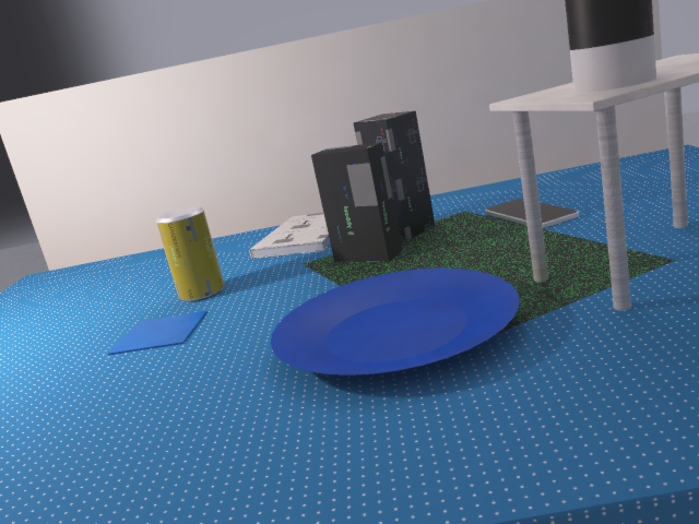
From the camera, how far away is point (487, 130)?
1341 mm

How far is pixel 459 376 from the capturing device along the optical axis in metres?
0.589

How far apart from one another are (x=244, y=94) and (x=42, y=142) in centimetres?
41.6

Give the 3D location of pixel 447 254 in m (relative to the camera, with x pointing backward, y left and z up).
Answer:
(-0.910, -0.133, 0.009)

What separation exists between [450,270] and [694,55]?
0.368 m

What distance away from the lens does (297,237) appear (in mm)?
1102

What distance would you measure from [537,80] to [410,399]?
936 millimetres

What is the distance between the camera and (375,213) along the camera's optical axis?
0.917 m

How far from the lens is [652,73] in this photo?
624 millimetres

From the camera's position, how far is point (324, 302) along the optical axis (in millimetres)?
783

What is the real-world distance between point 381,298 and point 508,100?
0.261 metres

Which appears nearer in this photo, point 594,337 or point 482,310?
point 594,337

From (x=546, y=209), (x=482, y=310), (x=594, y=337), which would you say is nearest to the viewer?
(x=594, y=337)

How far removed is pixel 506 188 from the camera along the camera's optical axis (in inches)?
47.17

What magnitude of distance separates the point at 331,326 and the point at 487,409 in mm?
252

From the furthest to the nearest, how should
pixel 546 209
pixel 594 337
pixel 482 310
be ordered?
pixel 546 209 → pixel 482 310 → pixel 594 337

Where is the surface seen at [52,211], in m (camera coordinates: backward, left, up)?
(-1.391, 0.608, 0.104)

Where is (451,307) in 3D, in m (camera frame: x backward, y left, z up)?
(-0.726, -0.111, -0.049)

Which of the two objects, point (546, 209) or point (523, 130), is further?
point (546, 209)

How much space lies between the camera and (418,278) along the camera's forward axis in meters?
0.797

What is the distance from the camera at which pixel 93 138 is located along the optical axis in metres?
1.346

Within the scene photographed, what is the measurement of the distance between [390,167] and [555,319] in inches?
16.12
